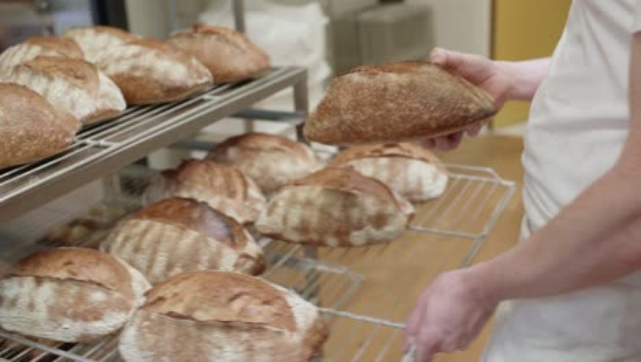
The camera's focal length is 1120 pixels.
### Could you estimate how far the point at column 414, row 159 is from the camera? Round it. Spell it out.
one hundred seventy-two centimetres

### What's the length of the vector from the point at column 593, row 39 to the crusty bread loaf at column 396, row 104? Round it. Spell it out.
thirty-one centimetres

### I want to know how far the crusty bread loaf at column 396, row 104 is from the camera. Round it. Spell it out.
one hundred forty-four centimetres

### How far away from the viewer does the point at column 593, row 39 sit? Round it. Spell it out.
one hundred twenty centimetres

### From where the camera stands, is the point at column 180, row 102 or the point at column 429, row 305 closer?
the point at column 429, row 305

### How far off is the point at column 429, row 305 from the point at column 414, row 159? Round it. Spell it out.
fifty-six centimetres

